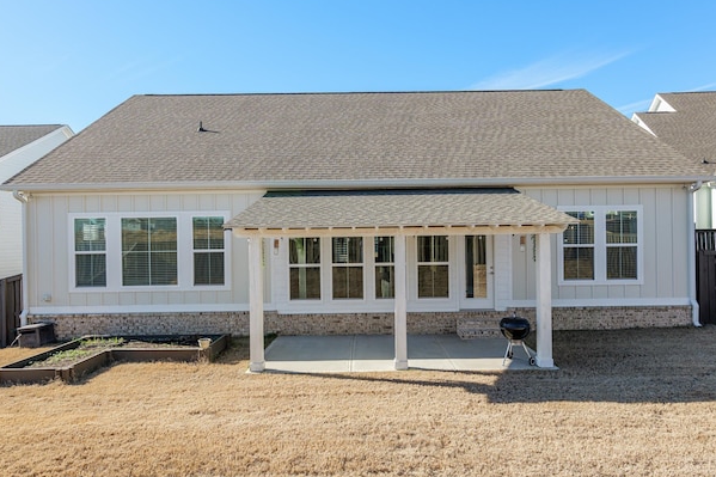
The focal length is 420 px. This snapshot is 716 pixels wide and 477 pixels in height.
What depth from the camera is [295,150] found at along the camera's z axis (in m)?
10.6

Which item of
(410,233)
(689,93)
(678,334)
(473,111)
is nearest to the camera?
(410,233)

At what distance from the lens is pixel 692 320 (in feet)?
30.4

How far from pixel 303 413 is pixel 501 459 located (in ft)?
7.88

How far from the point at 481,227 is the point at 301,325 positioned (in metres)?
4.70

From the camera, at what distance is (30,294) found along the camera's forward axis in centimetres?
952

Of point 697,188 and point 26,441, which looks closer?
point 26,441

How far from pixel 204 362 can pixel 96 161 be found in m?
5.83

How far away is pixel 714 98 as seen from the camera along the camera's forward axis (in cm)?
1739

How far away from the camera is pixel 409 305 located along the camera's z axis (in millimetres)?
9416

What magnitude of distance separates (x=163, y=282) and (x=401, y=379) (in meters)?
5.99

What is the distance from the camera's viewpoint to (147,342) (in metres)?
8.72

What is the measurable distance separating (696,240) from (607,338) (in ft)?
13.7

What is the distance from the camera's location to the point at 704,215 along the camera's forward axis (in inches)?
512

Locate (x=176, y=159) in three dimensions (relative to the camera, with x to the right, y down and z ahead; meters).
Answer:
(-4.30, -1.87, 10.14)

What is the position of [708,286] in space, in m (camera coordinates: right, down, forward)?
(8.15, 1.11, 9.64)

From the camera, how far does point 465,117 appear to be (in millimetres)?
12117

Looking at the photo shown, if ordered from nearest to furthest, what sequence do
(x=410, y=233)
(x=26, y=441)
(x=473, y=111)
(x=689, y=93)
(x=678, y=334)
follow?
(x=26, y=441) → (x=410, y=233) → (x=678, y=334) → (x=473, y=111) → (x=689, y=93)

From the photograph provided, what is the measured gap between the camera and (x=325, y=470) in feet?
12.5

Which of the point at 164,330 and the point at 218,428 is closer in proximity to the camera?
the point at 218,428

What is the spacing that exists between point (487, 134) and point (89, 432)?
1024 centimetres

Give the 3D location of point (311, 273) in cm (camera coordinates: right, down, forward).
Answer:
(-104, 78, 955)

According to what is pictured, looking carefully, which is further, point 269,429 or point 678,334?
point 678,334
